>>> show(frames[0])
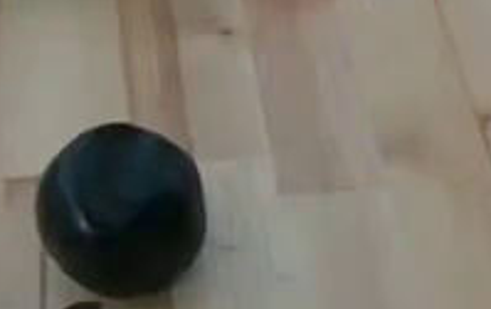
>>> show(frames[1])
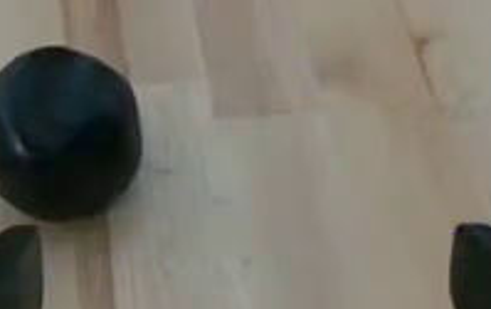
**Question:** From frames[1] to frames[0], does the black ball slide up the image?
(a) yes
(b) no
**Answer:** (b) no

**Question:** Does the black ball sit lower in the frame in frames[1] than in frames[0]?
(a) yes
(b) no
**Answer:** (b) no

